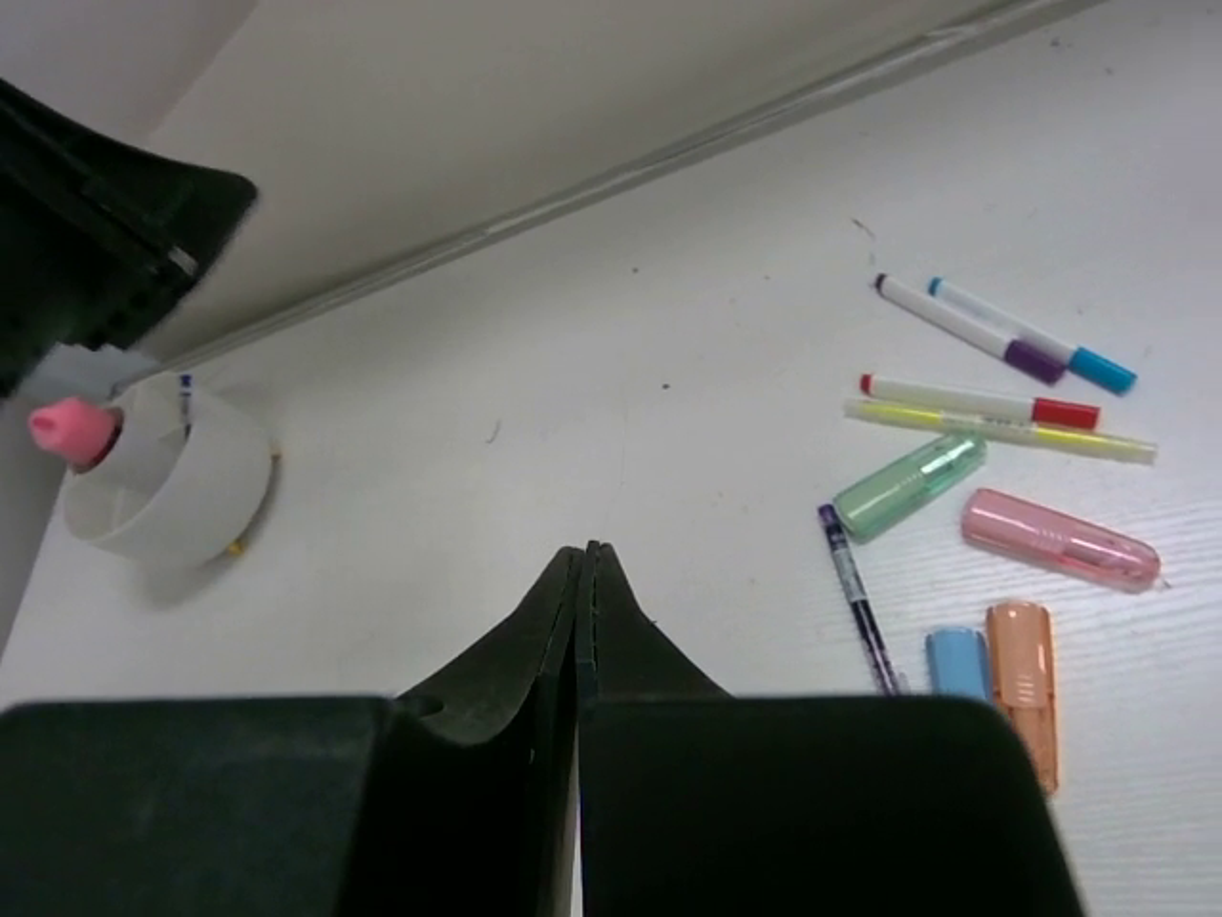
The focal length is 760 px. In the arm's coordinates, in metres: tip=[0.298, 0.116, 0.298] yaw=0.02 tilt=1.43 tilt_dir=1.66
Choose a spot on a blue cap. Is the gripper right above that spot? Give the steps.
Blue cap: at (1089, 363)
Going straight down, the gripper lands at: (853, 770)
Offset right in the image ~ 0.156 m
Offset up in the image ~ 0.184 m
Image right, in the arm's axes = (cos(yaw), sin(yaw)) = (cos(0.02), sin(0.02)) = (1.000, 0.020)
Image up, in the arm's axes = (-sin(yaw), cos(yaw)) = (-0.020, 1.000)
Move = offset right * image right + offset up * image up = 0.156 * (1.000, 0.020) + 0.184 * (-0.020, 1.000) = (0.152, 0.187) m
New position = tip + move = (0.298, 0.116) + (0.152, 0.187) = (0.450, 0.303) m
Length of the move = sqrt(0.152**2 + 0.187**2) = 0.241 m
Lined up (within 0.02 m)? 0.241 >= 0.02, so no
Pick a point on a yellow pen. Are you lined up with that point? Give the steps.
Yellow pen: at (881, 411)
Going straight down, the gripper lands at: (853, 770)
Offset right in the image ~ 0.050 m
Offset up in the image ~ 0.188 m
Image right, in the arm's axes = (cos(yaw), sin(yaw)) = (cos(0.02), sin(0.02)) = (1.000, 0.020)
Image up, in the arm's axes = (-sin(yaw), cos(yaw)) = (-0.020, 1.000)
Move = offset right * image right + offset up * image up = 0.050 * (1.000, 0.020) + 0.188 * (-0.020, 1.000) = (0.046, 0.189) m
New position = tip + move = (0.298, 0.116) + (0.046, 0.189) = (0.344, 0.305) m
Length of the move = sqrt(0.046**2 + 0.189**2) = 0.195 m
Lined up (within 0.02 m)? 0.195 >= 0.02, so no
